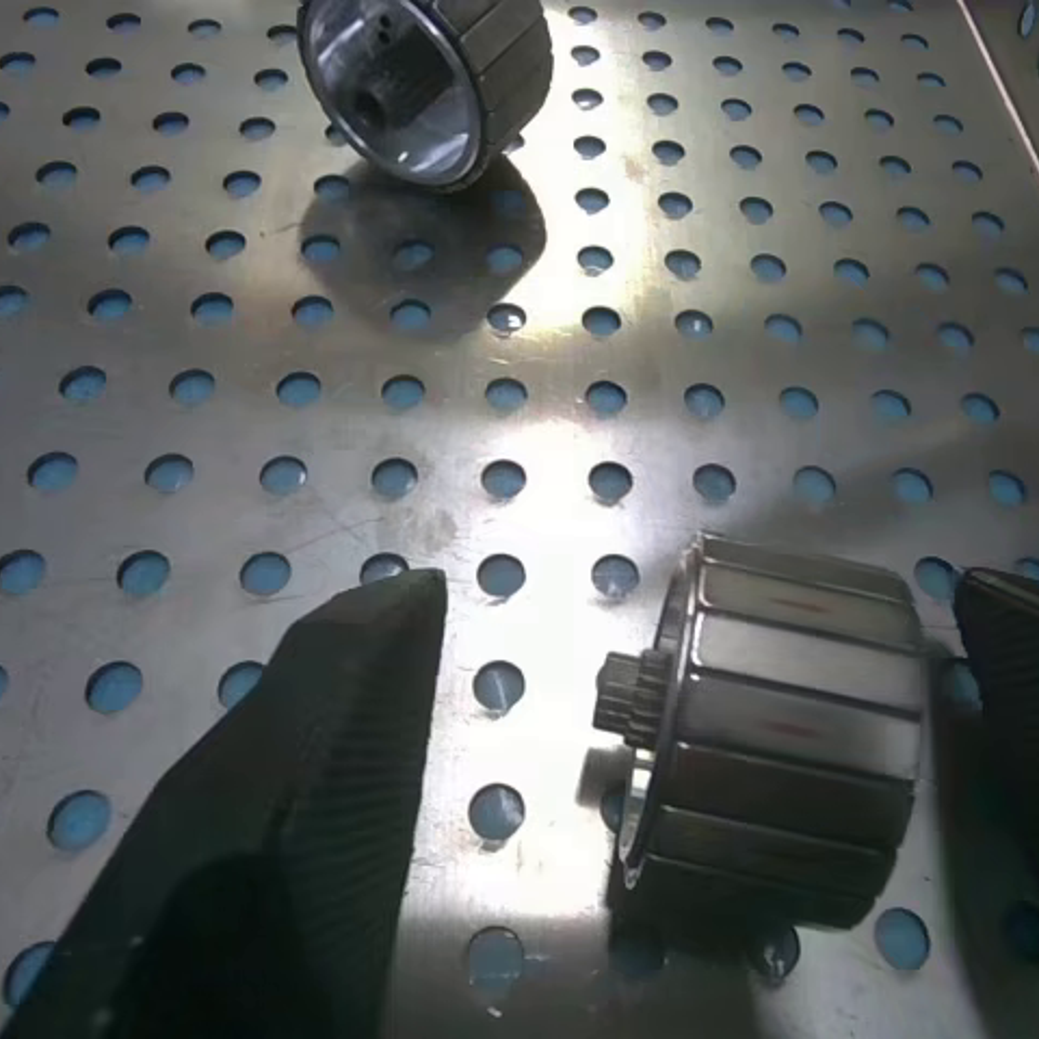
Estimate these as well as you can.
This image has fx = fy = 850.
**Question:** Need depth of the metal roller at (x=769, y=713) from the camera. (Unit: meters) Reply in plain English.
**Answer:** The range from the camera to the metal roller at (x=769, y=713) is 0.077 meters.

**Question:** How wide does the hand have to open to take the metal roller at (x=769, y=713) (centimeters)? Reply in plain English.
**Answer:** The width across the metal roller at (x=769, y=713) works out to 3.1 centimeters.

